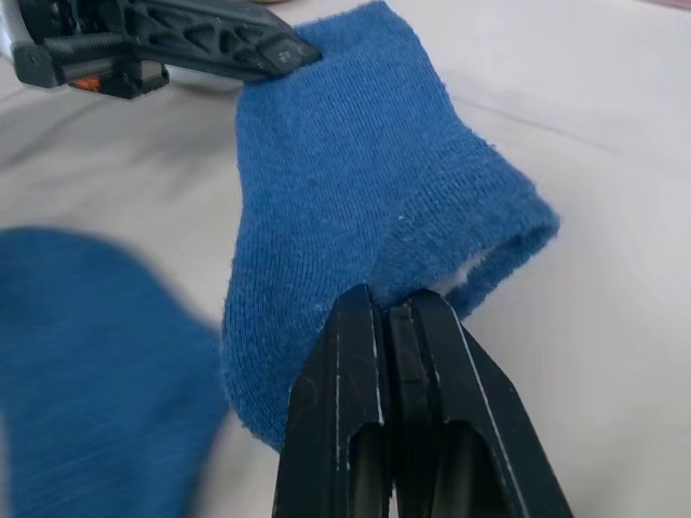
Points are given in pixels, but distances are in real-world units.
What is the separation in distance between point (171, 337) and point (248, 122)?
0.294ft

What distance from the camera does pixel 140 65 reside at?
17.5cm

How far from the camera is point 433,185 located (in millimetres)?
101

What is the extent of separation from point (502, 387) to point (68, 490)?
0.479 ft

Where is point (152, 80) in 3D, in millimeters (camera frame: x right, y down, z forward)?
(-88, -84, 197)

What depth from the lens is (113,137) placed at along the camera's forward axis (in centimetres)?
26.9

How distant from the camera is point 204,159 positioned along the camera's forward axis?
0.249 m

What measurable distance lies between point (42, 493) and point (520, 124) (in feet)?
0.931

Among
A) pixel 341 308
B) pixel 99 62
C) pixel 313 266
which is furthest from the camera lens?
pixel 99 62

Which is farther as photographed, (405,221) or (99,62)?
(99,62)

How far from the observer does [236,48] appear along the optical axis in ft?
0.521

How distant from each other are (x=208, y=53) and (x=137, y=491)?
156 millimetres

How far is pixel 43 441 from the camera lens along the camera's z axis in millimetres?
147

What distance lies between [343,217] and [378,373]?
0.193 ft

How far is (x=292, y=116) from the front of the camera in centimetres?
14.4

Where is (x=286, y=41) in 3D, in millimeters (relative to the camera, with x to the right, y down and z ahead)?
(-20, -82, 158)

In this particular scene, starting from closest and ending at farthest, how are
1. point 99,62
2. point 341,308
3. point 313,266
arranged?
point 341,308, point 313,266, point 99,62

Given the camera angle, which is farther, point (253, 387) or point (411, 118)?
point (411, 118)

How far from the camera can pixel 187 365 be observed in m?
0.162

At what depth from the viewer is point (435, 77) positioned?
0.442 feet

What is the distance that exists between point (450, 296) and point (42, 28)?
174 millimetres

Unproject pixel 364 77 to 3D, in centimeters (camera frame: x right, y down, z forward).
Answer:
(0.8, -6.1, 14.1)

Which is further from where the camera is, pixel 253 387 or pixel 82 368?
pixel 82 368
